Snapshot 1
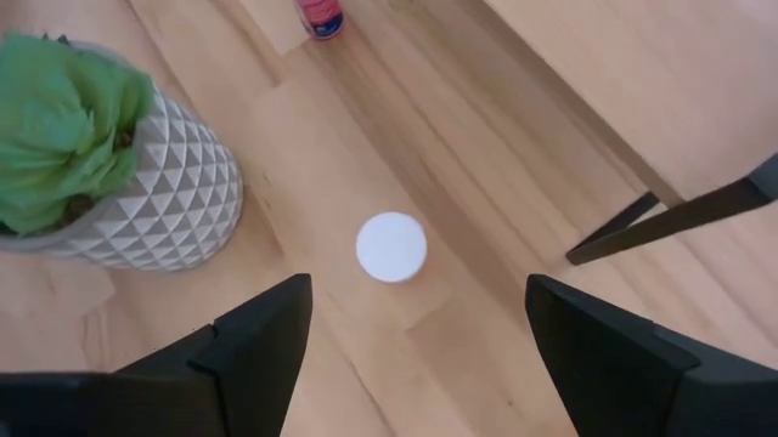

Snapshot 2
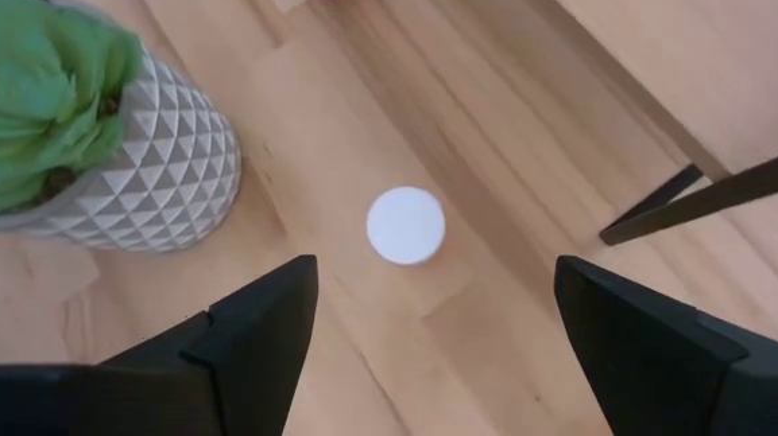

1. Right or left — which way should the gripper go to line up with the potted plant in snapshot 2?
left
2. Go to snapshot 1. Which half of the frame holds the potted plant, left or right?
left
